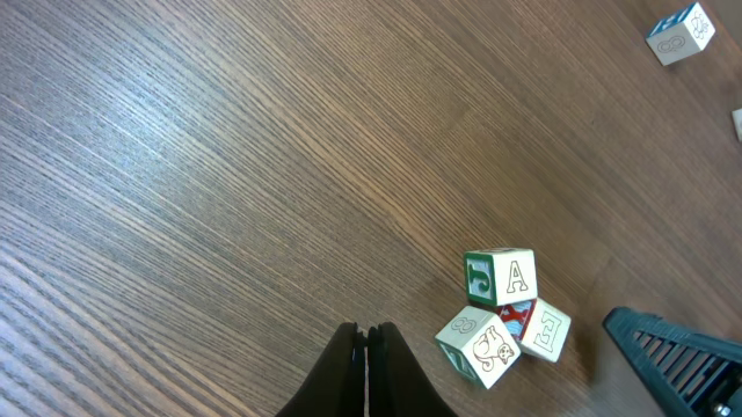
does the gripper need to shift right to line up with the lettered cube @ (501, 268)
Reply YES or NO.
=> YES
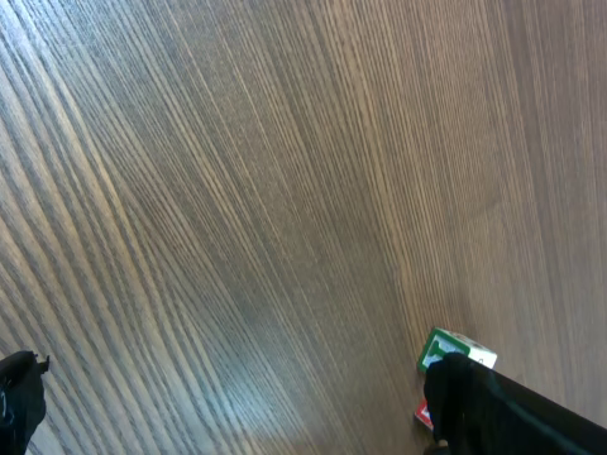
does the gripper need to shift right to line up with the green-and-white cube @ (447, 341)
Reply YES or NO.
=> YES
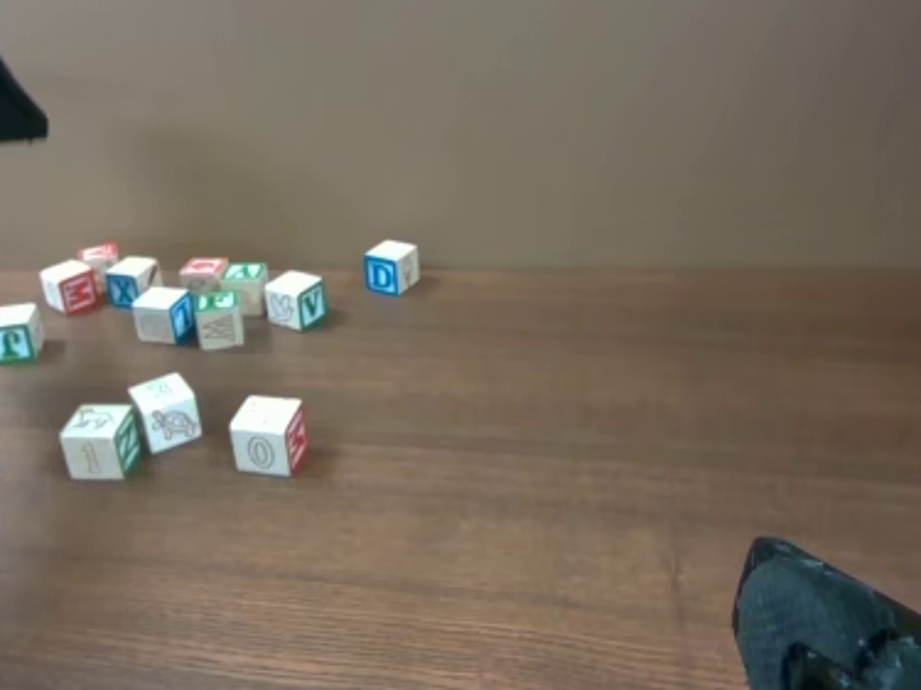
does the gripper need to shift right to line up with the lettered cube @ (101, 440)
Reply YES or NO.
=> NO
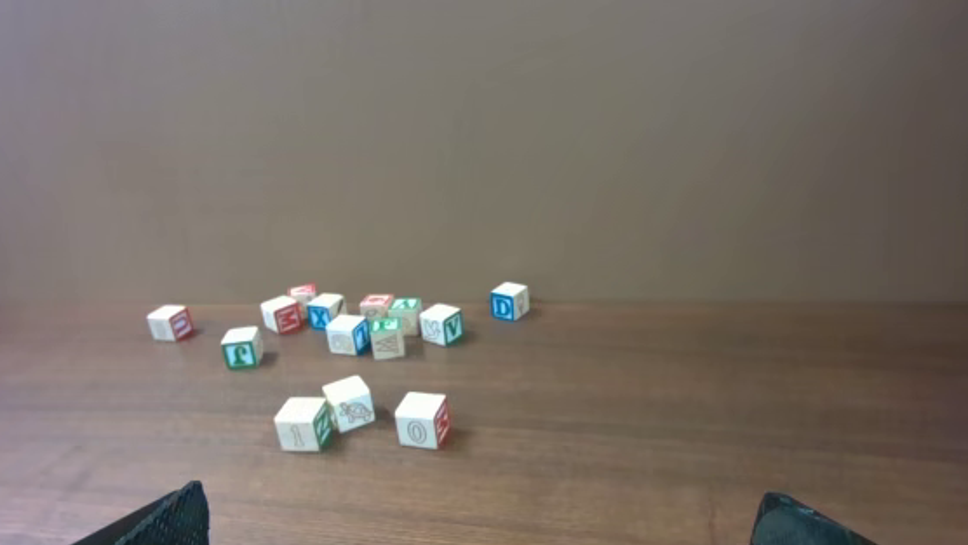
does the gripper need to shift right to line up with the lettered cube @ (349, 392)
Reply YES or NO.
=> NO
